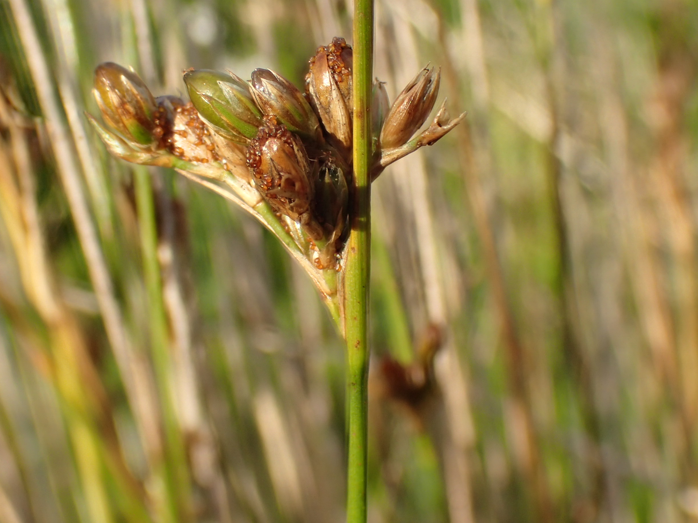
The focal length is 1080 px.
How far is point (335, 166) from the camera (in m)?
0.046
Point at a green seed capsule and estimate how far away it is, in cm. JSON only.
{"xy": [224, 104], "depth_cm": 4.6}
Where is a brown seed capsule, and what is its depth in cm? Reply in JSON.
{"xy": [333, 91], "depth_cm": 4.6}
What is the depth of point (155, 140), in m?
0.049
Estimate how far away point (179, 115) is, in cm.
5.0
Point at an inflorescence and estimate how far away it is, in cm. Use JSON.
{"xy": [272, 145], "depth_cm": 4.5}
